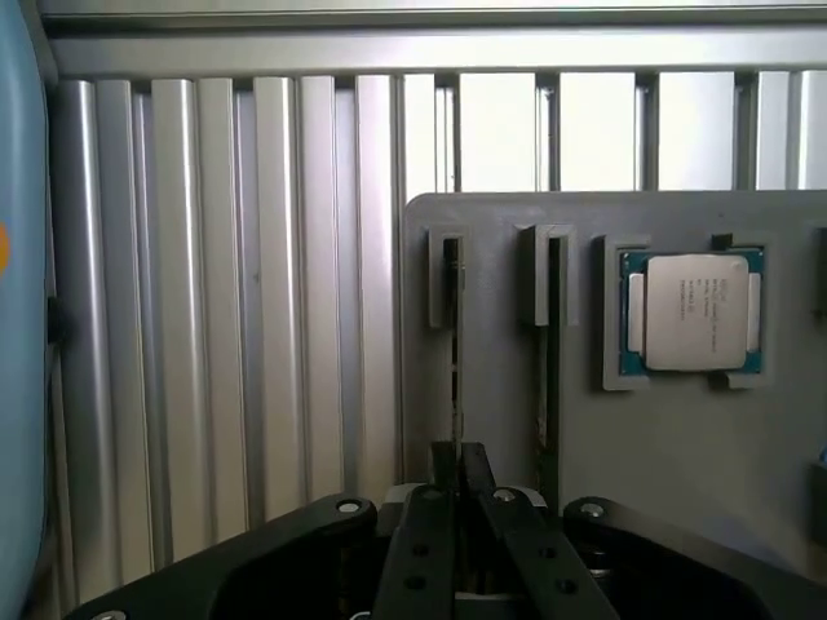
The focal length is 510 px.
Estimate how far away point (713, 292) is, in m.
0.18
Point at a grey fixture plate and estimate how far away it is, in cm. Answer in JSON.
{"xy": [713, 459], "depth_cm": 20.0}
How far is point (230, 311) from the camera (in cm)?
20.6
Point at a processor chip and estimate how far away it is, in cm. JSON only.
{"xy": [695, 291], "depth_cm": 18.2}
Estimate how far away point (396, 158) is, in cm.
20.4
